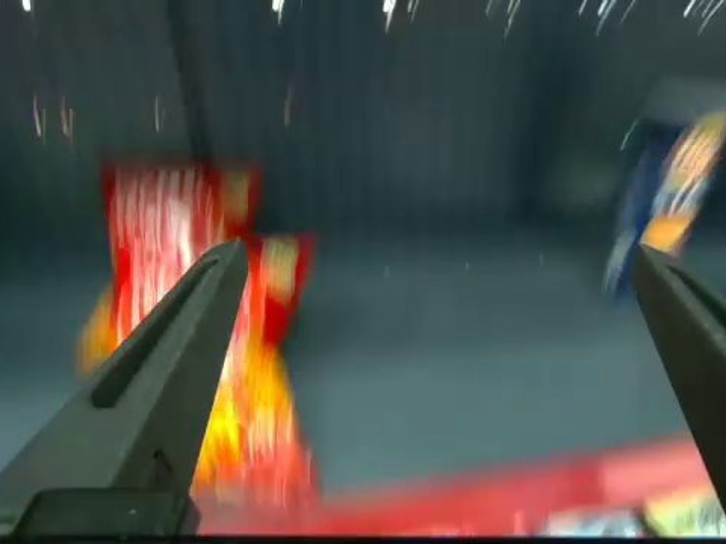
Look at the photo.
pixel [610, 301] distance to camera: 49.7 cm.
